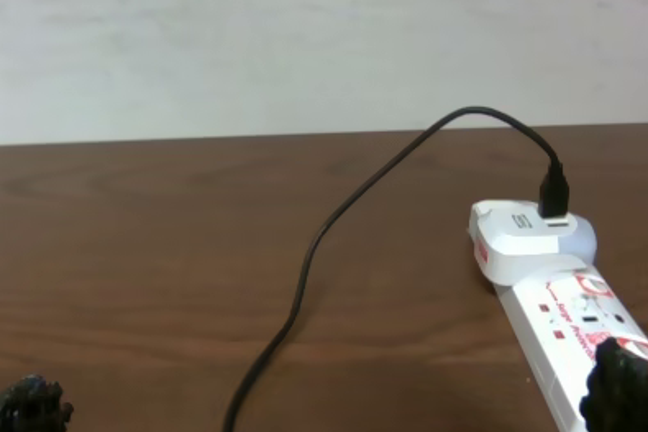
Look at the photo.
1. Along the gripper's pointing direction, how far is the fingertip plane from the white adapter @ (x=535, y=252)?
214 mm
2. Lateral offset direction of the white adapter relative to the TCP: left or right?
right
